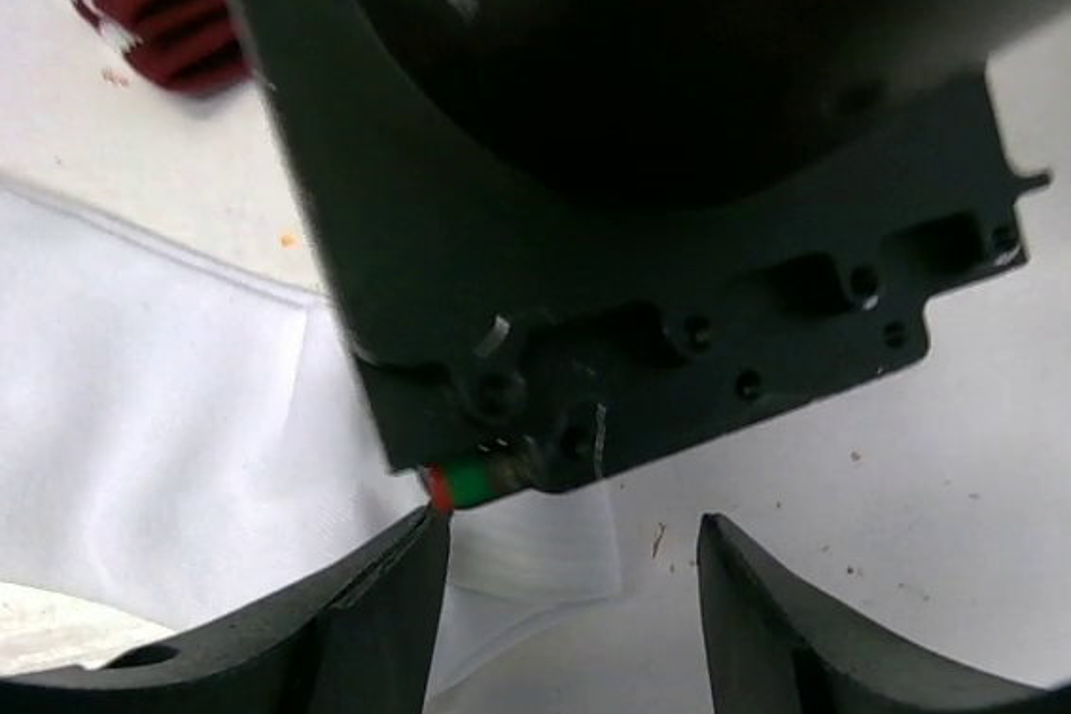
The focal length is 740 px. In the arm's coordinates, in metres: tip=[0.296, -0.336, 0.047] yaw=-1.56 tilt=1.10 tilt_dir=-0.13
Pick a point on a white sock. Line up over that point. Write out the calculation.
White sock: at (551, 555)
Where the gripper would land: (540, 536)
Offset right in the picture ~ 0.004 m
Offset up in the picture ~ -0.004 m
Picture right, in the arm's axes = (cos(yaw), sin(yaw)) = (cos(-1.56), sin(-1.56)) = (0.011, -1.000)
Picture up, in the arm's axes = (-sin(yaw), cos(yaw)) = (1.000, 0.011)
Move = offset right * picture right + offset up * picture up = 0.004 * (0.011, -1.000) + (-0.004) * (1.000, 0.011) = (-0.004, -0.004) m
Target = tip + move = (0.296, -0.336) + (-0.004, -0.004) = (0.292, -0.340) m
Length of the move = sqrt((-0.004)**2 + (-0.004)**2) = 0.006 m
Already lined up (within 0.02 m)? 0.006 < 0.02, so yes
